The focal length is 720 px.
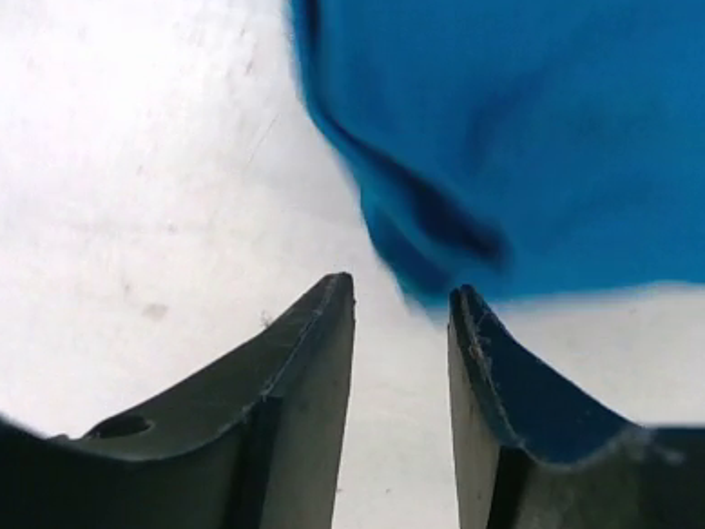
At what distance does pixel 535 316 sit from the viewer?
0.803ft

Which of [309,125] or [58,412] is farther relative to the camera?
[58,412]

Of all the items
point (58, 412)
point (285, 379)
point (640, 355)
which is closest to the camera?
point (285, 379)

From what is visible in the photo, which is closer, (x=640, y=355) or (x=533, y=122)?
(x=533, y=122)

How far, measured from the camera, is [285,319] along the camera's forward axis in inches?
4.70

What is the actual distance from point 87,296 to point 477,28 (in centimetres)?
16.0

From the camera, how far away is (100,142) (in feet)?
0.74

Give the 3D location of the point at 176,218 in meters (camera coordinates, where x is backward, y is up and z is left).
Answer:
(-0.237, 0.015, 0.056)

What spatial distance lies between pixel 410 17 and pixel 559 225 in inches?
3.22

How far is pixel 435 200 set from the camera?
0.736 ft

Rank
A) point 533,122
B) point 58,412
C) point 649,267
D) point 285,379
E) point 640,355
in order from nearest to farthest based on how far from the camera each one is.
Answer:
point 285,379
point 533,122
point 649,267
point 640,355
point 58,412

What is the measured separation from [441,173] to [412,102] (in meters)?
0.03

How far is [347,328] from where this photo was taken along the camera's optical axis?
0.14 meters

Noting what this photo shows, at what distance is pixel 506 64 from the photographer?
0.20 m

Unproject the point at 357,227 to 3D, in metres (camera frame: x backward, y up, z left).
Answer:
(-0.232, 0.012, -0.002)

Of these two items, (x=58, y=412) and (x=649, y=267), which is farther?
(x=58, y=412)

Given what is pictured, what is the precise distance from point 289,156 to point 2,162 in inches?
3.57

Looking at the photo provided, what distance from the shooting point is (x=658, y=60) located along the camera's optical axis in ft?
0.64

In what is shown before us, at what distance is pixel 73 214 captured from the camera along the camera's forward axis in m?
0.24

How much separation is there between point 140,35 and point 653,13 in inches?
5.72

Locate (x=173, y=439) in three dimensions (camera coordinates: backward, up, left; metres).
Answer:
(-0.071, -0.017, 0.017)

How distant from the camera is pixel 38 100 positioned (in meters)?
0.22

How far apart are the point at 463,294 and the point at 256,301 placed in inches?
5.24
